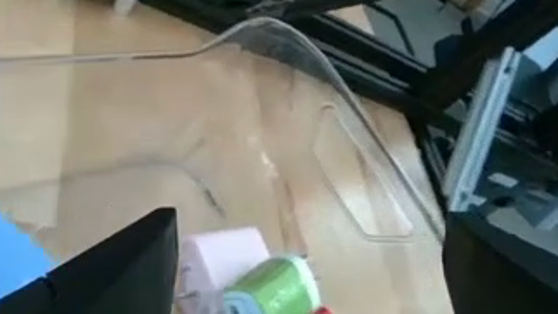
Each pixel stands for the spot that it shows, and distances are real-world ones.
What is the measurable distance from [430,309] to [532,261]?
0.347 metres

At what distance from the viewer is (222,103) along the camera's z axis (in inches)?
15.35

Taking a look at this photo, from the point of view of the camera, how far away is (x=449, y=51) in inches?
20.75

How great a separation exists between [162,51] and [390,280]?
8.85 inches

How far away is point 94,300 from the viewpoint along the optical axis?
6.8 cm

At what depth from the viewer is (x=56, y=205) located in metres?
0.267

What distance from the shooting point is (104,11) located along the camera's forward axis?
1.192ft

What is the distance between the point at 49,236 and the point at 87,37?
0.140 metres

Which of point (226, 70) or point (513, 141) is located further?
point (513, 141)

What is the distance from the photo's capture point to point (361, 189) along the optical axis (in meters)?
0.438

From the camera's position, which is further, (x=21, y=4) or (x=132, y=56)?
(x=132, y=56)

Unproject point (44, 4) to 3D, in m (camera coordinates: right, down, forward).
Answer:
(-0.144, -0.093, 0.333)

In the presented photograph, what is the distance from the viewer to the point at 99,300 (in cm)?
6.8

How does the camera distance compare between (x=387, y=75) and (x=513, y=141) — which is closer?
(x=387, y=75)

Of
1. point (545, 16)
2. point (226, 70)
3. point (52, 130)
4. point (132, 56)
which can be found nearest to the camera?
point (52, 130)

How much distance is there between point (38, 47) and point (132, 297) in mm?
272

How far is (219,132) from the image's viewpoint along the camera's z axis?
0.370 m

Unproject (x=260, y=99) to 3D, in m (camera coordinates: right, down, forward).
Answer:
(-0.014, -0.043, 0.420)

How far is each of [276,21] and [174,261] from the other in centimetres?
34.8

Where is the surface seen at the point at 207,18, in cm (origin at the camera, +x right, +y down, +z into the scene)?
(-5.4, -10.3, 41.3)

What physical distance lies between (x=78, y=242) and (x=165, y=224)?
0.611ft

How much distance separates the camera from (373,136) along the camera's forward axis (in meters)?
0.495

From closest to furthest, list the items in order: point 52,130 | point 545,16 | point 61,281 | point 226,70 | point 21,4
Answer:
point 61,281 < point 52,130 < point 21,4 < point 226,70 < point 545,16
